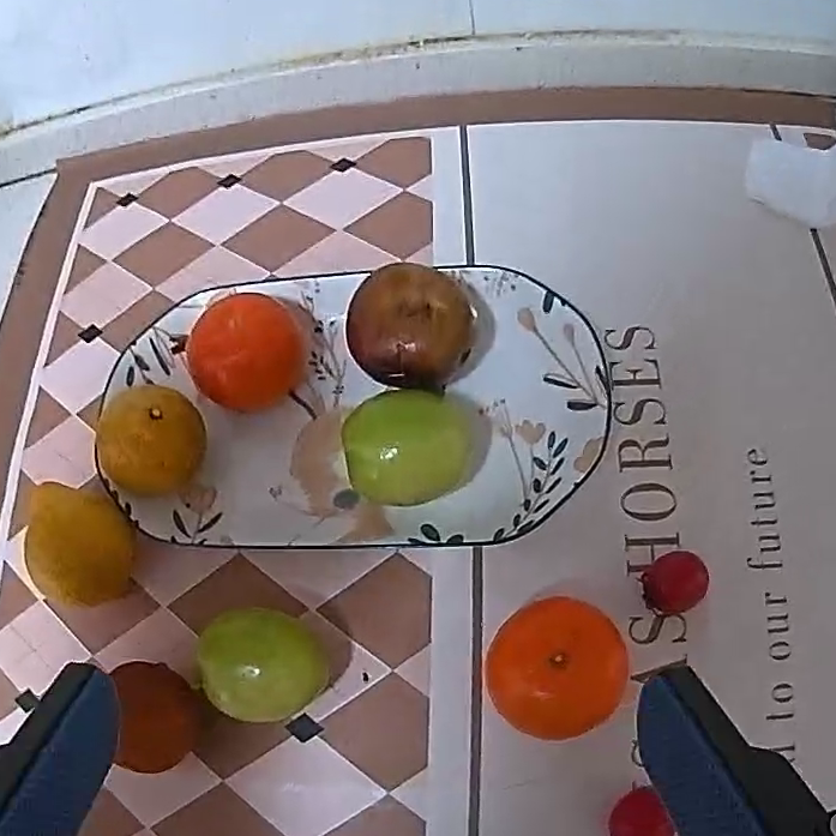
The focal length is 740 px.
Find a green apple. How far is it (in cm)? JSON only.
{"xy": [263, 667], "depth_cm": 31.4}
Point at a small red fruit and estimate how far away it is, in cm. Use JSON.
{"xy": [677, 581], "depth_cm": 31.6}
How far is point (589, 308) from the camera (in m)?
0.402
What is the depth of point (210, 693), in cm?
32.0
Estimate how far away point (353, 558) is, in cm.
37.4
